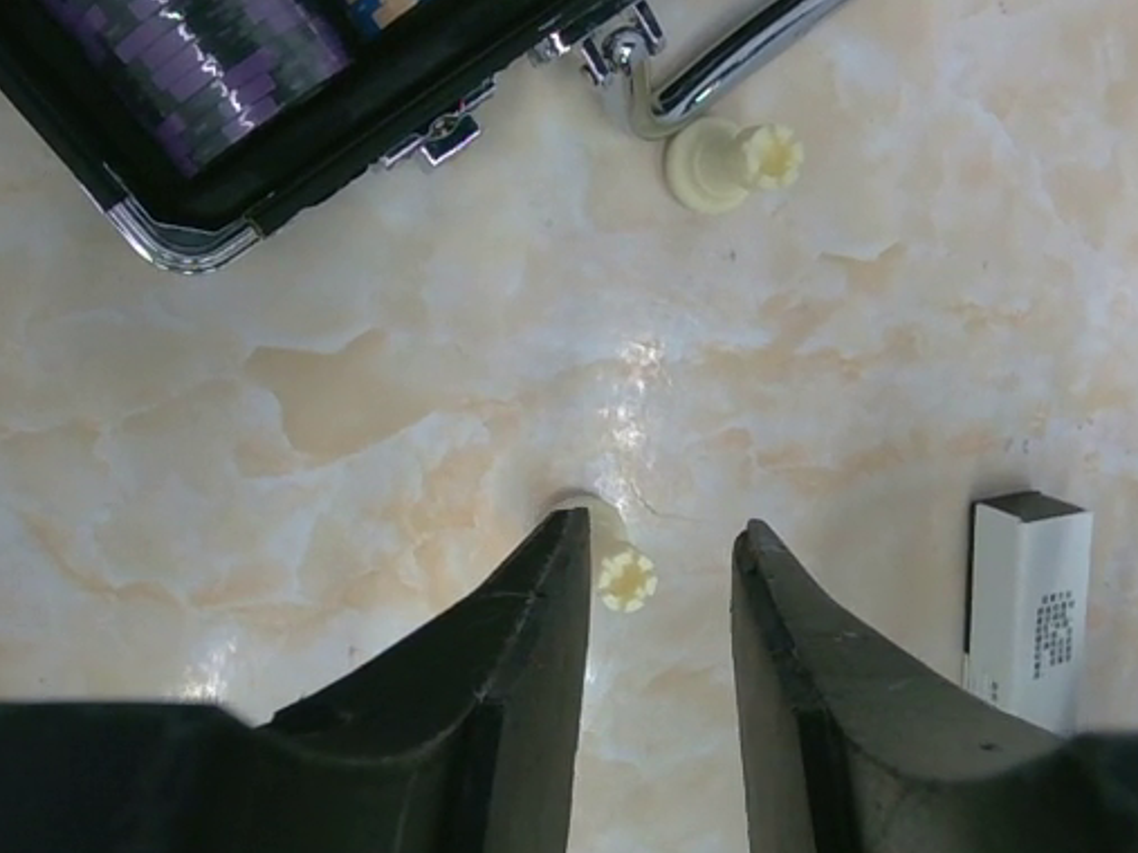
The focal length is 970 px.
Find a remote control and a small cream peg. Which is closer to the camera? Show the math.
Remote control: at (1029, 609), depth ≈ 29.1 cm
Small cream peg: at (625, 578), depth ≈ 22.6 cm
Comparison: 22.6 < 29.1
Answer: small cream peg
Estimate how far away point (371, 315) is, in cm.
22.7
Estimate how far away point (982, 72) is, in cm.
28.1
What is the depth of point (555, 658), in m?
0.10
